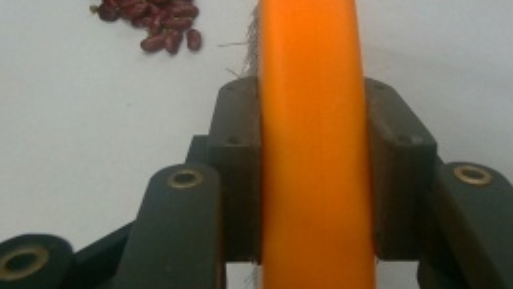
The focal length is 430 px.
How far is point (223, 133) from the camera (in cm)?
8.1
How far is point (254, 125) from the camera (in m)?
0.082
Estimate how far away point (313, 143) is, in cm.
8.0
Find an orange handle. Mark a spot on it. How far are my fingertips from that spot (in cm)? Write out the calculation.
Where the fingertips would meet: pixel (306, 141), depth ≈ 11.2 cm
Orange handle: pixel (316, 243), depth ≈ 7.8 cm
Forward = object depth − fingertip depth = 7.8 − 11.2 = -3.4 cm
Right of the fingertips ≈ -0.1 cm
Down from the fingertips ≈ 1.7 cm
Straight-line distance = √(forward² + right² + down²) = √((-3.4)² + (-0.1)² + 1.7²) = 3.8 cm
